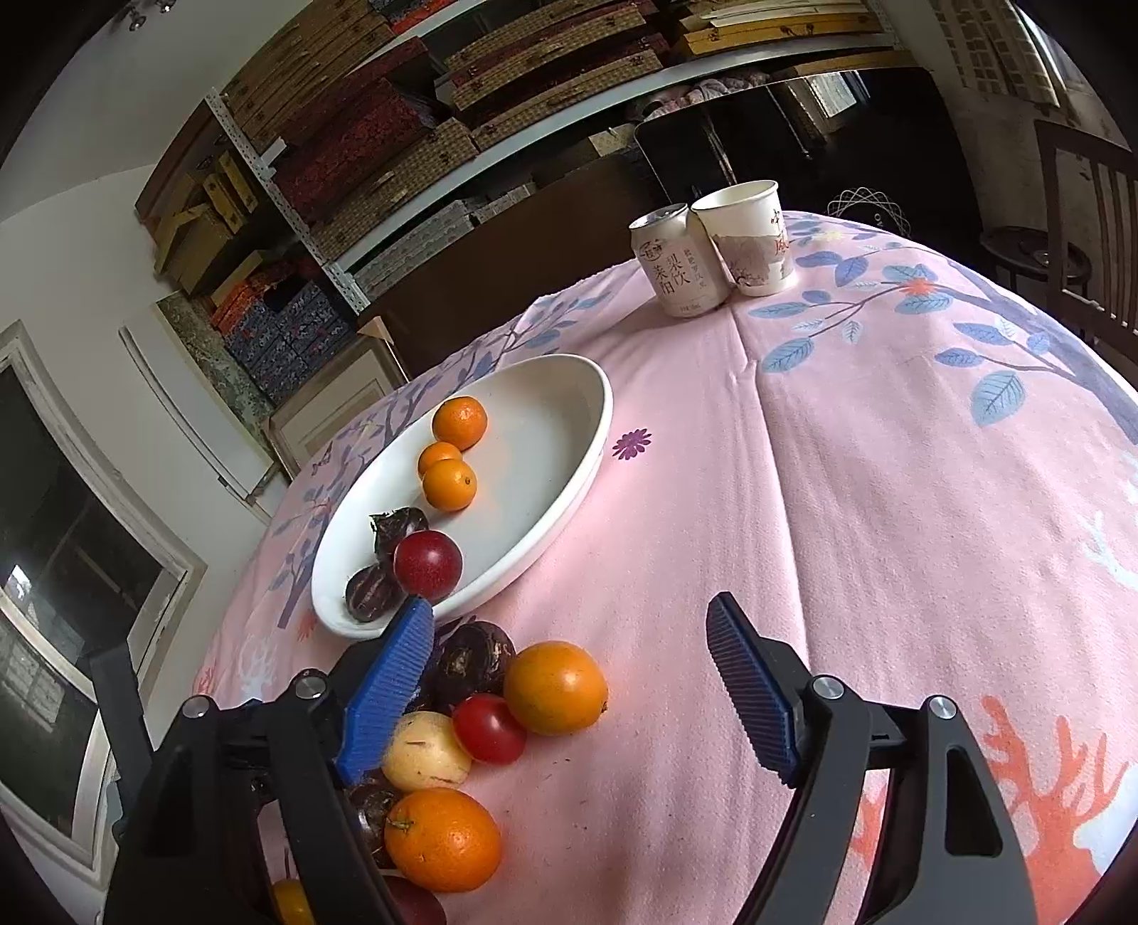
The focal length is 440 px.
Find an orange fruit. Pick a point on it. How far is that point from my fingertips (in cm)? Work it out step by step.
Where the fingertips would meet: at (575, 606), depth ≈ 12.9 cm
Orange fruit: at (460, 419), depth ≈ 33.6 cm
Forward = object depth − fingertip depth = 33.6 − 12.9 = 20.7 cm
Right of the fingertips ≈ -8.9 cm
Down from the fingertips ≈ -8.9 cm
Total distance = √(forward² + right² + down²) = √(20.7² + (-8.9)² + (-8.9)²) = 24.2 cm
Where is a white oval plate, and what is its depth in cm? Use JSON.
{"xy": [535, 464], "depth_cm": 29.1}
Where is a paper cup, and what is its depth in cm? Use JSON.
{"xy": [740, 216], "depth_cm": 25.7}
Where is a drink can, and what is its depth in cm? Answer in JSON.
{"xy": [673, 248], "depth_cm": 30.1}
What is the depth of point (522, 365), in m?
0.36
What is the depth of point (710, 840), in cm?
9.8
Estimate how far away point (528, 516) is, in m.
0.26
